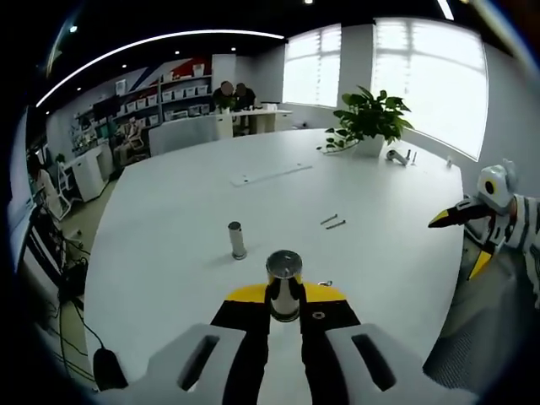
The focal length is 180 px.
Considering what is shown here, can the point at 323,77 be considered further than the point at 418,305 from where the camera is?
Yes

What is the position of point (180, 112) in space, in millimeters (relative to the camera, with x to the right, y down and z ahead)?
(-2623, -2436, 3648)

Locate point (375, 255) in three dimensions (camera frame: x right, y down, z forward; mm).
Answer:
(176, 91, 294)

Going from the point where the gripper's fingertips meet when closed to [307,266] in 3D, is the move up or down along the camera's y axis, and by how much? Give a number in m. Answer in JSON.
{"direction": "down", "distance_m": 0.038}

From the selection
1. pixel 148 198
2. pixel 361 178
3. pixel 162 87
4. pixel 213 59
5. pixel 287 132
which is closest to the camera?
pixel 148 198

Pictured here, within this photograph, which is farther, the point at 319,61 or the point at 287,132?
the point at 319,61

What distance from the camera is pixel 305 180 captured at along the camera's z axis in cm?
53.6

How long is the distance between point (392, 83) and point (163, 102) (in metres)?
4.989

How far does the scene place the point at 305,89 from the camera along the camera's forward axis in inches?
121.93

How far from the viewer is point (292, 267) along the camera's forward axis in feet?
0.311

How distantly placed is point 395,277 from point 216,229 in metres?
0.350

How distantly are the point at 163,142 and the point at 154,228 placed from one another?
75.5cm

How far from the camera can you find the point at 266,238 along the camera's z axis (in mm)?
328

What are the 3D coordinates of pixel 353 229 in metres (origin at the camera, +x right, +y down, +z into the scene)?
(0.152, 0.048, 0.356)

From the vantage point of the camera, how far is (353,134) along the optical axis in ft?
2.451

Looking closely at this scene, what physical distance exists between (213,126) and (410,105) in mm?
2354

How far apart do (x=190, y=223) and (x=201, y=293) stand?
17.6 cm

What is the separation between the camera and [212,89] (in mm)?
3888

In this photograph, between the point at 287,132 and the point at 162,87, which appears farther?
the point at 162,87

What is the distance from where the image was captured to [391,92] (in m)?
1.753

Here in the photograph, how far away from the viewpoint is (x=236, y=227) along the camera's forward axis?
255 mm

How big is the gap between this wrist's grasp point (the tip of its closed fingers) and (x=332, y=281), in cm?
16.6

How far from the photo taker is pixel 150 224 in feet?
1.108

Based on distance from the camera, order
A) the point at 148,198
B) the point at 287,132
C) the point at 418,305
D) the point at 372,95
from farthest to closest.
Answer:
the point at 287,132
the point at 372,95
the point at 148,198
the point at 418,305

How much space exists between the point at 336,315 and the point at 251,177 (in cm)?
50.5

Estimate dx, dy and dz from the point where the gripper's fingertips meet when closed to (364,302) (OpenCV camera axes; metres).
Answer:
(0.119, 0.083, 0.101)

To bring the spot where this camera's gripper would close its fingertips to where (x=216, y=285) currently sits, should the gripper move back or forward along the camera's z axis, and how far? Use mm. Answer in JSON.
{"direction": "forward", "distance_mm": 122}
